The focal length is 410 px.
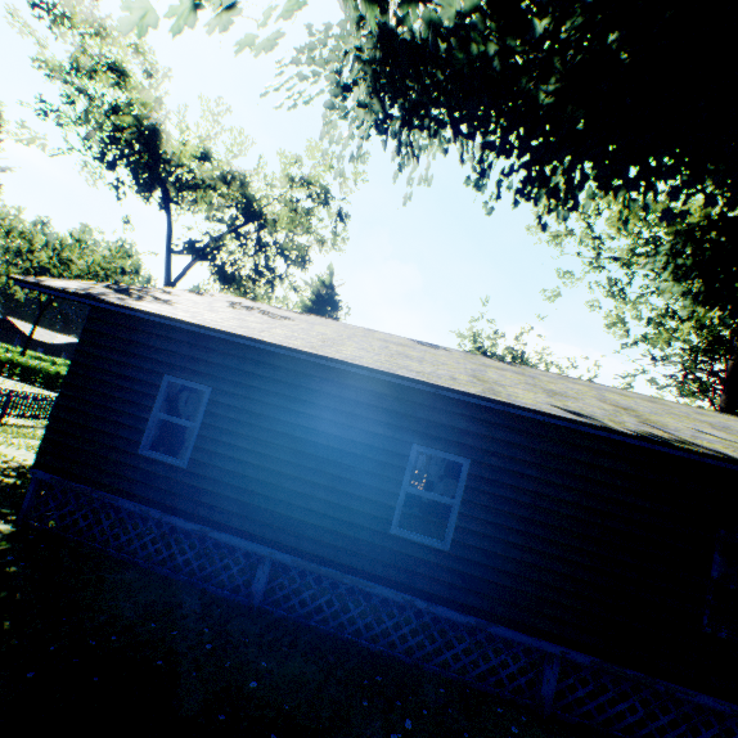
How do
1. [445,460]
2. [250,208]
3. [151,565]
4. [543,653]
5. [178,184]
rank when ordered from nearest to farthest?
[543,653] < [151,565] < [445,460] < [250,208] < [178,184]

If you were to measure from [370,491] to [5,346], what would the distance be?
71.5 metres

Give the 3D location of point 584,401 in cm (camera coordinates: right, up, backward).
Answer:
(407, -64, -789)

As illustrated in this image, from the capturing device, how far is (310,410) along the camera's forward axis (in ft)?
25.0

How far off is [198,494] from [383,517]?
136 inches

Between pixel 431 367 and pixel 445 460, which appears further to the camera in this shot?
pixel 445 460

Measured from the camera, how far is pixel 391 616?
8.27m

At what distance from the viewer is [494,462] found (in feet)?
23.5

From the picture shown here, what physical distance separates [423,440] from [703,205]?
5998 millimetres

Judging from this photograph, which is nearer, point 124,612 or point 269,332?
point 124,612

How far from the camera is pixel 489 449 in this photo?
23.6 ft

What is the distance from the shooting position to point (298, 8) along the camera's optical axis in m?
7.99

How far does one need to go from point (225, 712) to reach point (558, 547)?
539 cm

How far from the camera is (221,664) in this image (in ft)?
17.4

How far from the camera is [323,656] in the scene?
20.3ft

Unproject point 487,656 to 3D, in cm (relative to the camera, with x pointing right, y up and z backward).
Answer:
(231, -560, -786)

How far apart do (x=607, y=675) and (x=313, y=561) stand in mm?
5041

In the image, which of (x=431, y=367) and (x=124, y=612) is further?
(x=431, y=367)

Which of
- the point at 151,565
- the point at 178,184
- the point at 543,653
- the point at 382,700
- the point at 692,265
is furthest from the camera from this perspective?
the point at 178,184

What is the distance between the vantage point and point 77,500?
7784 mm

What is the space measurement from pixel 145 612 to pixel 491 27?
9.89 metres

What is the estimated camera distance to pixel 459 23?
883 cm

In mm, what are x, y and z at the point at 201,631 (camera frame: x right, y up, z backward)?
(-2458, -3857, -5813)
